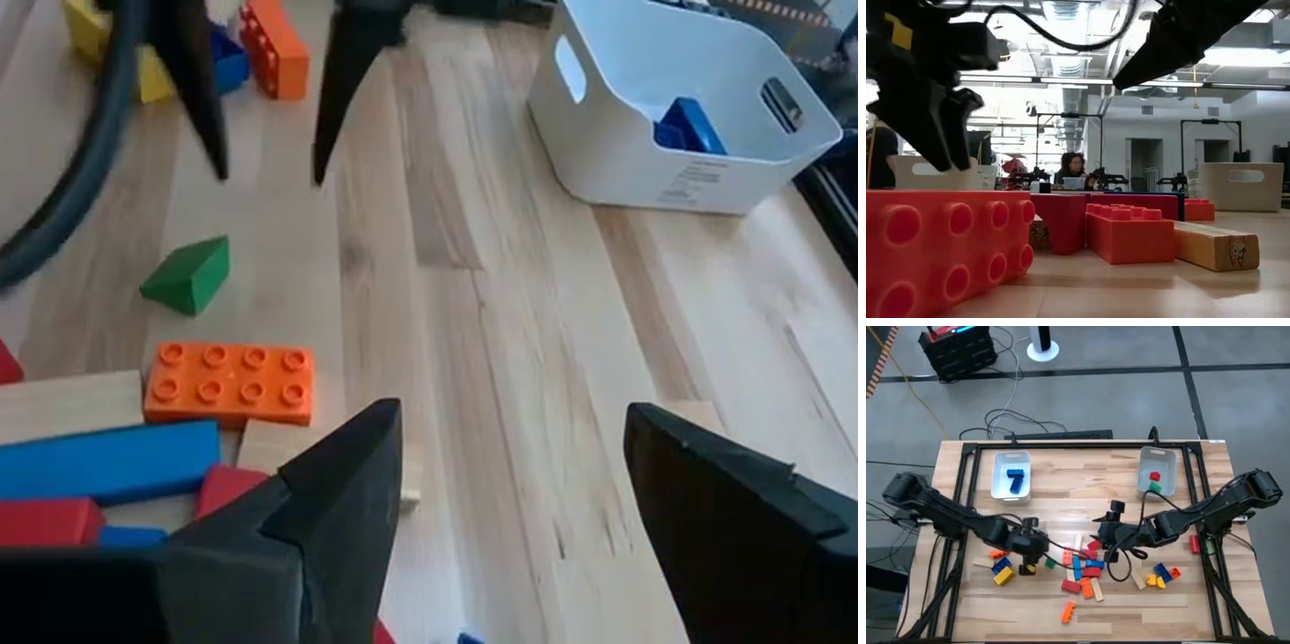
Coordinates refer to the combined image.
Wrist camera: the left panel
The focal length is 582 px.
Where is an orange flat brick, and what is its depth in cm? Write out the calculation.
Position in the image: (229, 380)
Edge pixels: (147, 383), (313, 388)
Apparent size = sqrt((313 - 147)^2 + (388 - 383)^2) = 166 px
Actual size: about 6.4 cm
Depth = focal length * actual size / apparent size = 582 * 6.4 / 166 = 22.4 cm
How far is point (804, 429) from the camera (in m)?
0.350
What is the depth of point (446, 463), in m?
0.268
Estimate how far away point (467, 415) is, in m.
0.285
